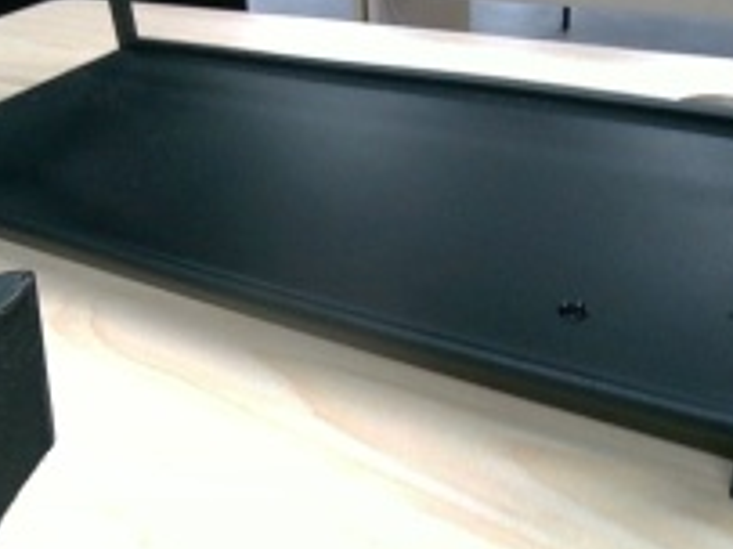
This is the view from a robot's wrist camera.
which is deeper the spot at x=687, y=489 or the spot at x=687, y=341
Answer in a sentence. That would be the spot at x=687, y=341.
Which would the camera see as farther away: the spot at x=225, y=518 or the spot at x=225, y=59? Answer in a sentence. I'd go with the spot at x=225, y=59.
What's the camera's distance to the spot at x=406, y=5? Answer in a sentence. It's roughly 73 inches from the lens.
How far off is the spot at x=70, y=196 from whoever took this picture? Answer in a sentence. I'd estimate 17 inches.
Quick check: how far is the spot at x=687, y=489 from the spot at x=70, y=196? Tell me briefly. roughly 13 inches
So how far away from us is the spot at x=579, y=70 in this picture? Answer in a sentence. The depth is 23 inches.
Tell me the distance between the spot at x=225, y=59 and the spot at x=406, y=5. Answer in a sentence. The distance is about 54 inches.
